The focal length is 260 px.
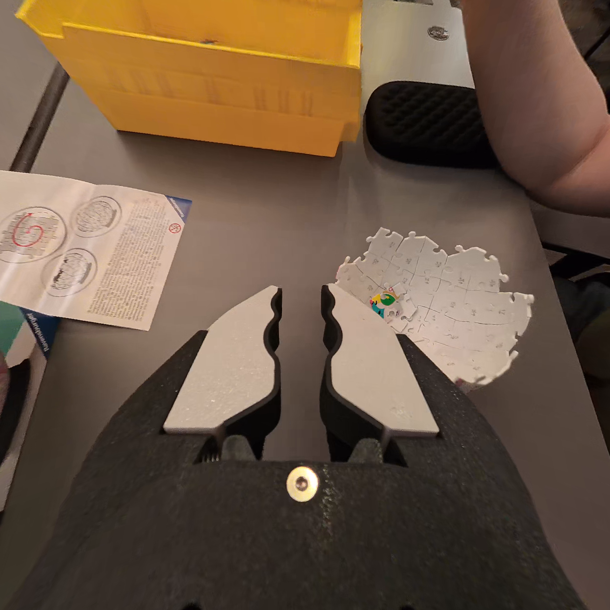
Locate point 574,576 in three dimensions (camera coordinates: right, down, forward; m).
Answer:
(0.212, 0.214, 0.201)

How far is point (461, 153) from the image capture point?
1.022 feet

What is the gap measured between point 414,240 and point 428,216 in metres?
0.111

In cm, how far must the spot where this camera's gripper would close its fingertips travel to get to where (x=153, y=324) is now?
17.1

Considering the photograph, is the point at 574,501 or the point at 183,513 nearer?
the point at 183,513

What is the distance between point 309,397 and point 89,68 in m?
0.362

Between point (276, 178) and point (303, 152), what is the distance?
5.1 centimetres

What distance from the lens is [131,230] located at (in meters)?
0.264

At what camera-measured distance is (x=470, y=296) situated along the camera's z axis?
0.197 metres

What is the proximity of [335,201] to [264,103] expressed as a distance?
4.63 inches

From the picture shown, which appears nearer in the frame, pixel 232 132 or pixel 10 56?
pixel 232 132

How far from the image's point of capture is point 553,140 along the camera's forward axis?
26.9cm

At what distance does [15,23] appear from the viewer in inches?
13.67

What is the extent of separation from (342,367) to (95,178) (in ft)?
1.161

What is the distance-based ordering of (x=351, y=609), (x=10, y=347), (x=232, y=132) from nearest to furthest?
(x=351, y=609) → (x=10, y=347) → (x=232, y=132)

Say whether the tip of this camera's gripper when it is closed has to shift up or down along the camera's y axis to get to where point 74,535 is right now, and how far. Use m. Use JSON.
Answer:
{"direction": "down", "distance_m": 0.049}

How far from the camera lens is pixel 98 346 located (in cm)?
22.9

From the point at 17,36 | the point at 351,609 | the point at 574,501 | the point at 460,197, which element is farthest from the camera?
the point at 17,36

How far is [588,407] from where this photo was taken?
0.243m

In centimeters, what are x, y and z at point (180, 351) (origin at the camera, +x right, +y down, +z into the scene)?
(-4.1, 1.5, 8.5)

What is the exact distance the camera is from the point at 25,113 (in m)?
0.303

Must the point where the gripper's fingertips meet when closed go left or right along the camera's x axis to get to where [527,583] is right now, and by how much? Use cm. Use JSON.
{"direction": "right", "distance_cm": 3.5}

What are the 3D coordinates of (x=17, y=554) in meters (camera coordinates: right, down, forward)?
(-0.204, 0.177, 0.182)

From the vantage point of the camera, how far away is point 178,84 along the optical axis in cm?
24.3

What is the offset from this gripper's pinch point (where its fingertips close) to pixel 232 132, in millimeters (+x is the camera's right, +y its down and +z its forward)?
(-82, -188, 147)

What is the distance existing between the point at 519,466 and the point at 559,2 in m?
3.158

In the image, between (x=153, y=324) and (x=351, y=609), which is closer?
(x=351, y=609)
